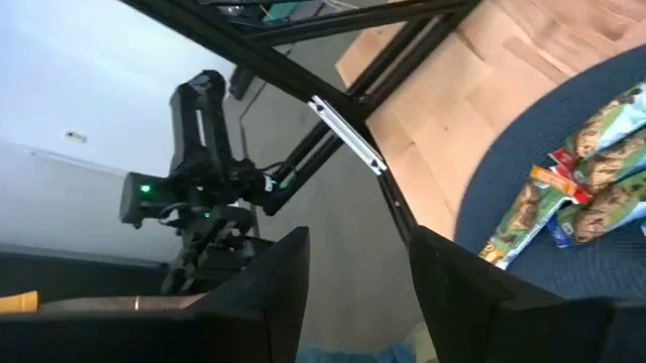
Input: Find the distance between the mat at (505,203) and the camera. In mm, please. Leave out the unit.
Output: 347
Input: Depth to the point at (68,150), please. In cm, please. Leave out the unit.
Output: 236.6
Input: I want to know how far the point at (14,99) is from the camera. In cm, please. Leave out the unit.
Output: 221.4
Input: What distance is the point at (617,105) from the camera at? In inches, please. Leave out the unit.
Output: 10.9
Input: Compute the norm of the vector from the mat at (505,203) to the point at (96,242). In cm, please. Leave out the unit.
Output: 339.4
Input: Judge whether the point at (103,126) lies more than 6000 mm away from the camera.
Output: no
